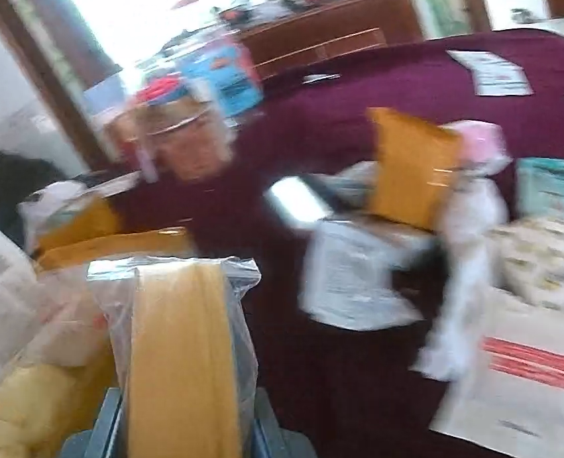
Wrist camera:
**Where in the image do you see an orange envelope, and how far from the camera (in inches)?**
407,165, 10.4 inches

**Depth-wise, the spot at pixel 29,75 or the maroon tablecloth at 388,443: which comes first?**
the maroon tablecloth at 388,443

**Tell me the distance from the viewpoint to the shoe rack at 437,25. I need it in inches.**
There isn't a shoe rack in this view.

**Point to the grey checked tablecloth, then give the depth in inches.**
I can't answer that: there isn't a grey checked tablecloth in the photo.

